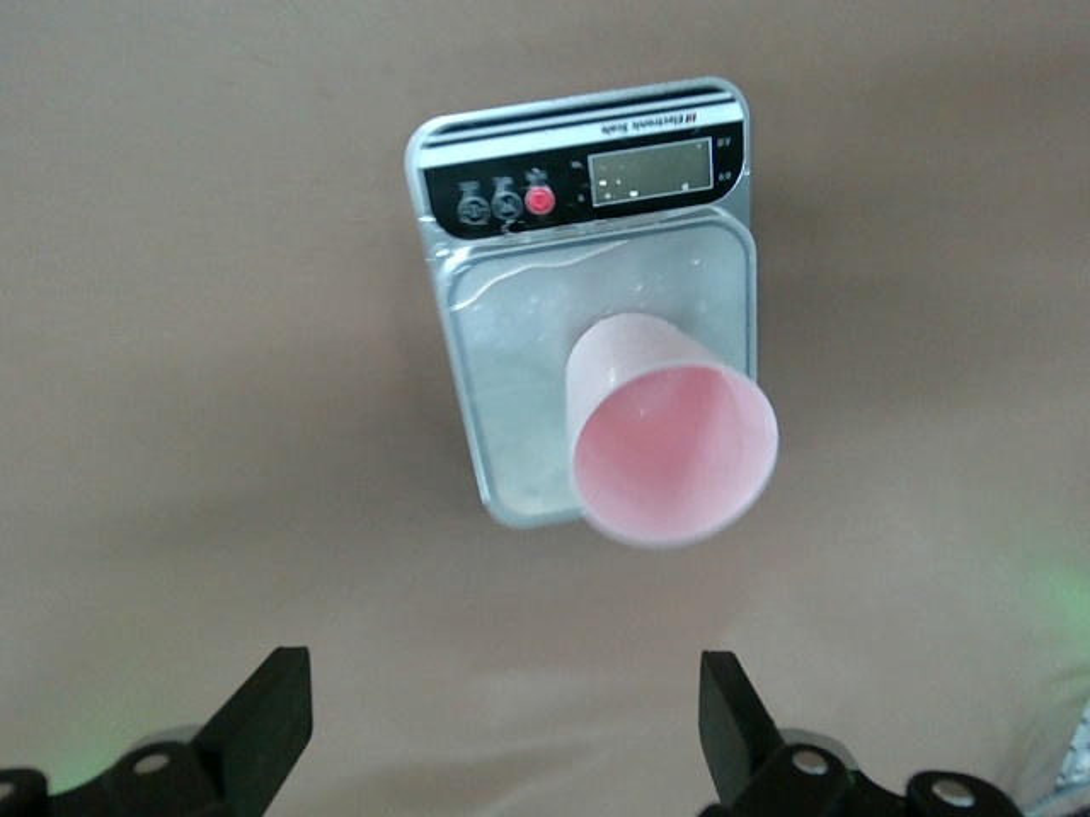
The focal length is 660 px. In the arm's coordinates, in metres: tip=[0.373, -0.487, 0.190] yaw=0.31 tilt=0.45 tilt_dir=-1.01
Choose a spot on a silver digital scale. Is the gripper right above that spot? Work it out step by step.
Silver digital scale: pixel (511, 443)
Where the gripper would land: (483, 371)
Offset right in the image ≈ 0.011 m
Offset up in the image ≈ -0.039 m
Image right, in the arm's axes = (cos(yaw), sin(yaw)) = (cos(0.31), sin(0.31)) = (0.952, 0.305)
Image up, in the arm's axes = (-sin(yaw), cos(yaw)) = (-0.305, 0.952)
Move = offset right × image right + offset up × image up = 0.011 × (0.952, 0.305) + (-0.039) × (-0.305, 0.952) = (0.022, -0.034) m
New position = tip + move = (0.373, -0.487) + (0.022, -0.034) = (0.395, -0.521) m
Distance to move = √(0.022² + (-0.034)²) = 0.040 m
Lined up (within 0.02 m)? 0.040 ≥ 0.02, so no
